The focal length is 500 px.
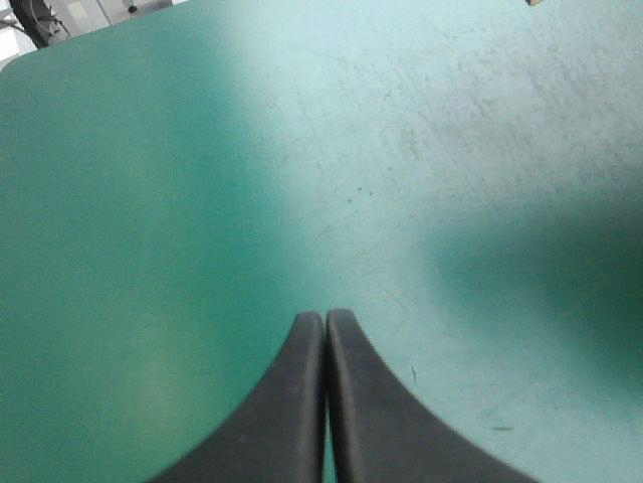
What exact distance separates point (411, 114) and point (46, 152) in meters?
0.367

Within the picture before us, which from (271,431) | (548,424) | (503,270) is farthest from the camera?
(503,270)

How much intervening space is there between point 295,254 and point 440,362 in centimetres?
12.7

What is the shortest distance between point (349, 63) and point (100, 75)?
30.3cm

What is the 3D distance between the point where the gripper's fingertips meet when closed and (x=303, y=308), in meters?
0.212

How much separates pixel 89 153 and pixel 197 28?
22.8 centimetres

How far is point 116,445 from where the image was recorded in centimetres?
29.5

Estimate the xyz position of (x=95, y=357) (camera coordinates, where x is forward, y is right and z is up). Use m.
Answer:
(0.338, -0.149, -0.095)

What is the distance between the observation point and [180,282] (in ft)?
1.199

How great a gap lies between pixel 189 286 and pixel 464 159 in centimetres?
23.0

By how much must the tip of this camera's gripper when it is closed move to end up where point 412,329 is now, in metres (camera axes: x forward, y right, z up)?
(0.185, 0.056, -0.037)

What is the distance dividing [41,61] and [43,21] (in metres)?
1.645

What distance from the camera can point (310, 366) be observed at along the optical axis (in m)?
0.090

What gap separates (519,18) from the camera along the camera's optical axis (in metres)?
0.493

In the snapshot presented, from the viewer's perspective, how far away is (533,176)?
363mm

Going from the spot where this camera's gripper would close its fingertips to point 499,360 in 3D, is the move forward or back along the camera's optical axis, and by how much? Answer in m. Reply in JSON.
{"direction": "forward", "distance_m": 0.162}

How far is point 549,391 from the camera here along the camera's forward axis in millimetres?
267

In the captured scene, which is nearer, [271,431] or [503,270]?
[271,431]

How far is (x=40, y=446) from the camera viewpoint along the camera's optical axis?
304mm

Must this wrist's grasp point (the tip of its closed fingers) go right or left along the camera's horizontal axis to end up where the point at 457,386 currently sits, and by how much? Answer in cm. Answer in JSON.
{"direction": "right", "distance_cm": 7.6}

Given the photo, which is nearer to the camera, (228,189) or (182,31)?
(228,189)

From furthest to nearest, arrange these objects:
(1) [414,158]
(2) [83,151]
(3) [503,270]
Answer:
(2) [83,151] > (1) [414,158] > (3) [503,270]

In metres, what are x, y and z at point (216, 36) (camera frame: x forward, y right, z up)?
(0.600, -0.122, 0.216)

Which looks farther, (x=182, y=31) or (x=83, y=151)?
(x=182, y=31)

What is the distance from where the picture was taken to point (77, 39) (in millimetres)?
675

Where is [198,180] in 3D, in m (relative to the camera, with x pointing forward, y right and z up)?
(0.436, -0.105, 0.032)

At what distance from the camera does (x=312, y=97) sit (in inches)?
18.99
